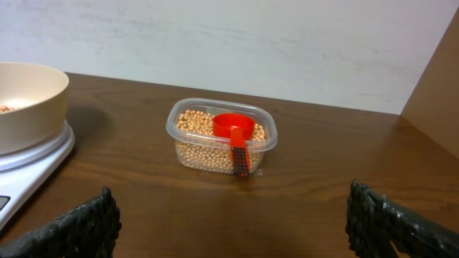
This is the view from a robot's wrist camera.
Q1. How far is the bowl at (34, 83) in front of your fingers, counting only the direction they point, in centimetres? Leave out the unit.
A1. 26.4

Q2. The distance from the gripper fingertips to the scoop at (239, 130) is what, in centimetres? Leave out the unit.
A2. 23.6

Q3. Need the left-right offset of the scale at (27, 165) wrt the fingertips. Measure in centimetres.
A3. left by 24.4

Q4. How far forward along the gripper's pointing direction does the scale sit relative to the gripper's fingertips, in centimetres? Leave out the unit.
A4. 16.2

Q5. Sideways distance, fingertips to the bowl at (34, 83), in centimetres?
A5. left by 28.8

